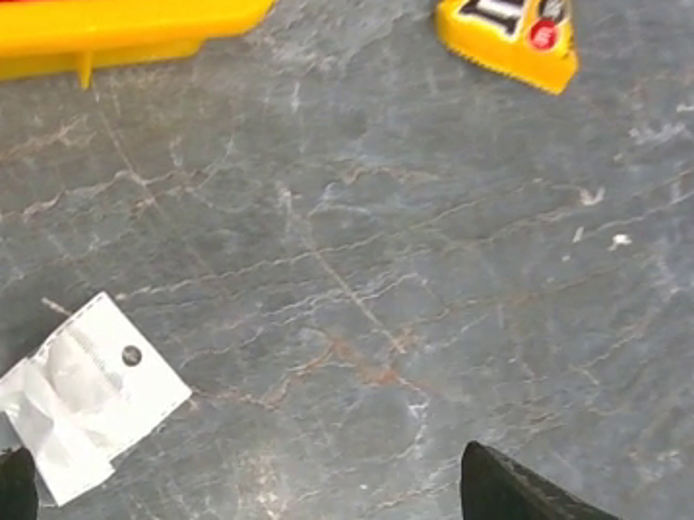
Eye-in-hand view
Which side of the yellow candy pack is the small white packet on in the image, left or right? left
Taking the small white packet as the starting point, is the yellow candy pack up or down in the frame? up
If we drive the gripper forward 20 inches, do the fingertips go past the point where they'd be even with the yellow candy pack? Yes or no? yes
